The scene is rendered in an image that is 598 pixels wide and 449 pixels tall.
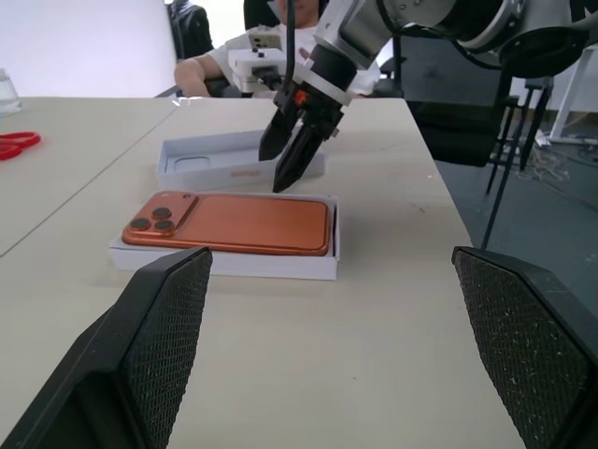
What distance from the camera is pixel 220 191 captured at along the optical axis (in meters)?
0.383

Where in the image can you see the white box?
[224,259]

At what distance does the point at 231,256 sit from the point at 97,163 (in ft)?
0.946

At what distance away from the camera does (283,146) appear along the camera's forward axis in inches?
14.87

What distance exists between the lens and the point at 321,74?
1.073 feet

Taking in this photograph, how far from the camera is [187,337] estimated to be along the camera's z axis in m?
0.082

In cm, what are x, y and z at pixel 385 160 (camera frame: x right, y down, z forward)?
(10.3, -8.0, 43.7)

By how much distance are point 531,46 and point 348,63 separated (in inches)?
5.74

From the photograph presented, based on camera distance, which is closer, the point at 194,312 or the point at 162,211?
the point at 194,312

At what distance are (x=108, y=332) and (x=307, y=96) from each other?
0.303 m

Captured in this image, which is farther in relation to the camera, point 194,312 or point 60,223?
point 60,223

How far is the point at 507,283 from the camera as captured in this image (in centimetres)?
7.7

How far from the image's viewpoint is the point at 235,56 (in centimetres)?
31.4

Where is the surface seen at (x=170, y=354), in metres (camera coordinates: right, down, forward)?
(-0.025, 0.025, 0.073)

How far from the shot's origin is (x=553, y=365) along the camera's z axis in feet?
0.209

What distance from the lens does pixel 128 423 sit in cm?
6.1

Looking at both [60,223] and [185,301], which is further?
[60,223]

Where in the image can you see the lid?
(234, 161)

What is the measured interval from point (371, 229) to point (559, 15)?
8.47 inches
